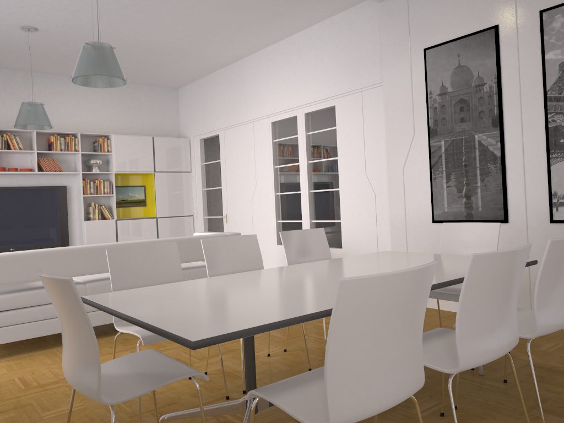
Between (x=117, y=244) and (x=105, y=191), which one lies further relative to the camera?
(x=105, y=191)

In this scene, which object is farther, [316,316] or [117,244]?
[117,244]

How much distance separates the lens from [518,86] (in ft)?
14.0

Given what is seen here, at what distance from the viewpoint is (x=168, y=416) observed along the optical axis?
2457 millimetres

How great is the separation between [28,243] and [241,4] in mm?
5028

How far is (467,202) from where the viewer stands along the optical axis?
4.65m

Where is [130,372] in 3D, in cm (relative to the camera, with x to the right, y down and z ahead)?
(-64, 72, 206)

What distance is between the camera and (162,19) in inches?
238

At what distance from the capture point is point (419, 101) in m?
5.05

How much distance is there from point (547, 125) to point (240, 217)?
5.00 meters

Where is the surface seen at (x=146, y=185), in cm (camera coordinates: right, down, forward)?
(-251, -29, 905)

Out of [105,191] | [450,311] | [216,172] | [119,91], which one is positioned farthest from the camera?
[216,172]

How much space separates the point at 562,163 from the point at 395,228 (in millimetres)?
1834

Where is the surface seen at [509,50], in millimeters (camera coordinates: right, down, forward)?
(2006, -1324, 4300)

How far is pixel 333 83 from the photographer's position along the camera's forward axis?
6.25 meters

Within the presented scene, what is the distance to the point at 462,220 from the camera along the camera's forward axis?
4704mm

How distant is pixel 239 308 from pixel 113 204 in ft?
23.0

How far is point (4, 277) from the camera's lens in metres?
3.97

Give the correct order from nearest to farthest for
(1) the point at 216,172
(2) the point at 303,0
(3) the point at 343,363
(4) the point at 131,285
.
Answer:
(3) the point at 343,363, (4) the point at 131,285, (2) the point at 303,0, (1) the point at 216,172

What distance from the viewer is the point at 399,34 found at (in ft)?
17.1

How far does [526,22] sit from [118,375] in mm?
4169

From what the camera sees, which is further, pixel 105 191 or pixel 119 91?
pixel 119 91

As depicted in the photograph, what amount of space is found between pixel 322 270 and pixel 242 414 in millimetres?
943
